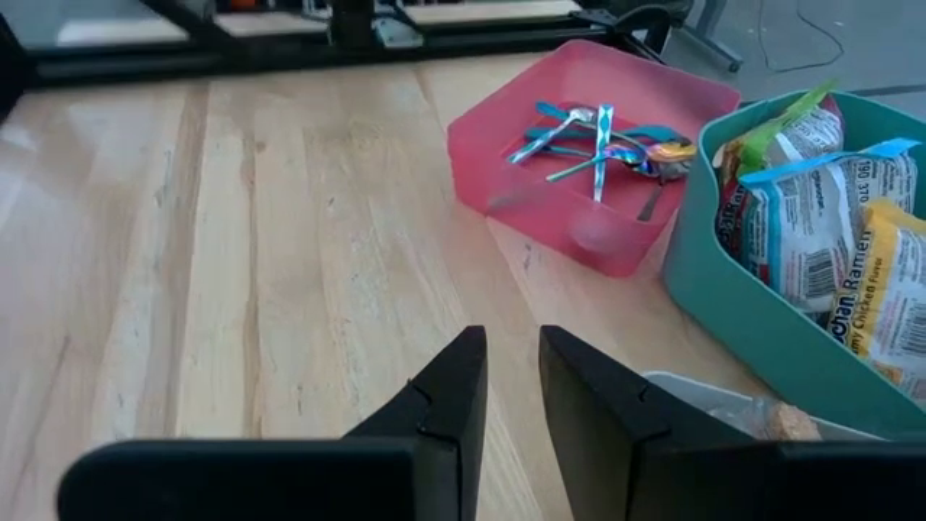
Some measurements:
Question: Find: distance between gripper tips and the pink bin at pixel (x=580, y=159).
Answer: ~15.7 in

